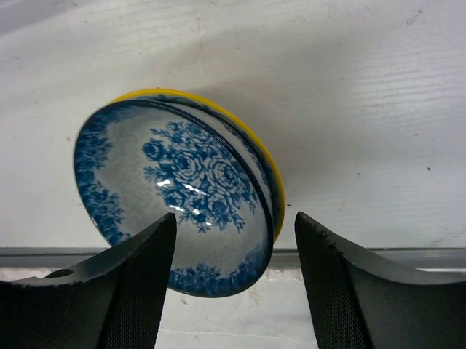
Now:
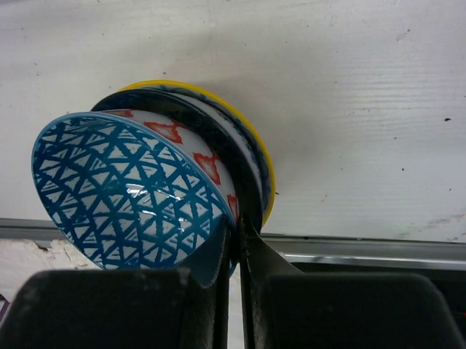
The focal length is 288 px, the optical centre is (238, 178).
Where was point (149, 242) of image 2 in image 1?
moved
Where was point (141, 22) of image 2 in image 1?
[129, 38]
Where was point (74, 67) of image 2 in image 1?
[69, 91]
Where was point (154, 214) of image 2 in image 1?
moved
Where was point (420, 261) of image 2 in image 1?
[460, 271]
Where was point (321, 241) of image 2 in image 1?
hidden
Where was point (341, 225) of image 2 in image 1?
[363, 236]
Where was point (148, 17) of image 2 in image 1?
[136, 32]
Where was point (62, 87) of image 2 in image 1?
[59, 113]
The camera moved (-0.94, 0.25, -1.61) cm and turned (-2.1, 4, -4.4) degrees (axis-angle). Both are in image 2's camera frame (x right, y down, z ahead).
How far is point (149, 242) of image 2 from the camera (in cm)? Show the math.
Same point in image 1: it moved, so can't triangulate
Depth by eye ≈ 18.7 cm
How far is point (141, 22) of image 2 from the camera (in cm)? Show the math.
Same point in image 1: (129, 38)
Lens distortion: small
Without the rotation = (129, 38) rotated by (2.1, -4, 4.4) degrees = (115, 11)
Parallax in x = 115 - 141 = -26 px
Pixels from centre = 115 - 238 = -123 px
Depth = (focal length × move right - pixels from centre × move ahead) / parallax = (288 × (-0.94) - (-123) × (-1.61)) / (-26) = (-270.72 - 198.03) / (-26) = -468.75 / (-26) = 18.0 cm
